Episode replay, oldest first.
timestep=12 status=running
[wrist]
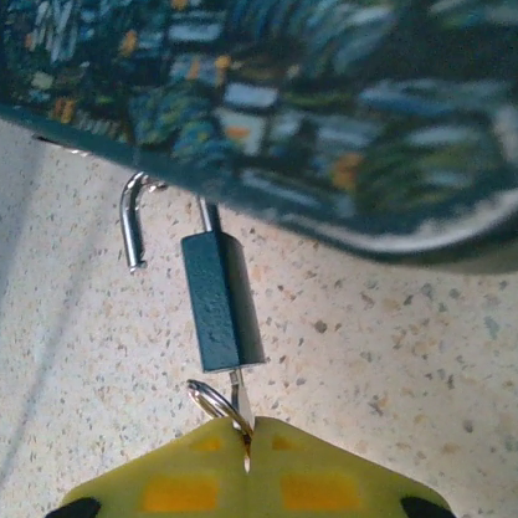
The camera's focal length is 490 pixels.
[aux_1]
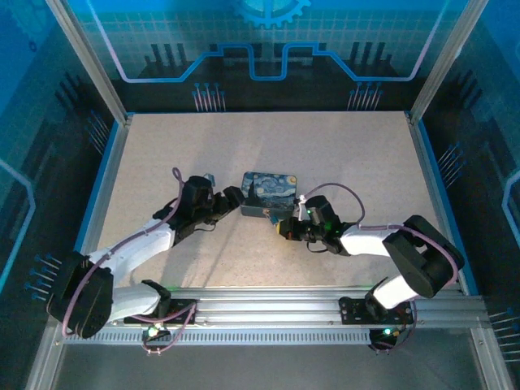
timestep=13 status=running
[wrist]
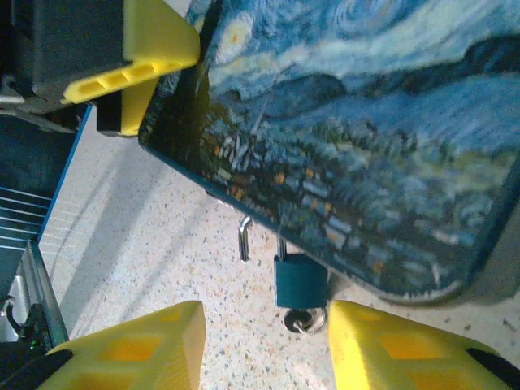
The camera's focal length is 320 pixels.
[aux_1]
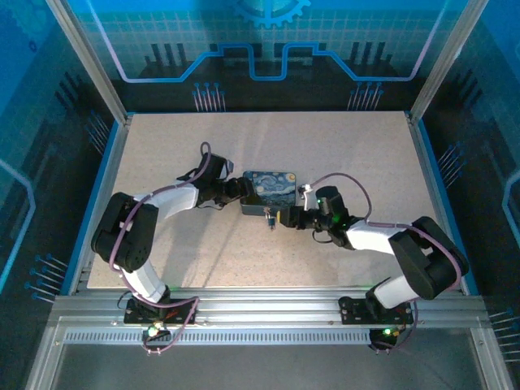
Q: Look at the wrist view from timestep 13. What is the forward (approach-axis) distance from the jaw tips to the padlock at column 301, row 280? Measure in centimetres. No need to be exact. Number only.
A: 5
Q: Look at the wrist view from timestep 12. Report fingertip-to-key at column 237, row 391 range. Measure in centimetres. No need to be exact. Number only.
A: 1
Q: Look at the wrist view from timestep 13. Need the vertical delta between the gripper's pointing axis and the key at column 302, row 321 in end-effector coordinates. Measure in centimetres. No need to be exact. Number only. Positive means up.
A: -5
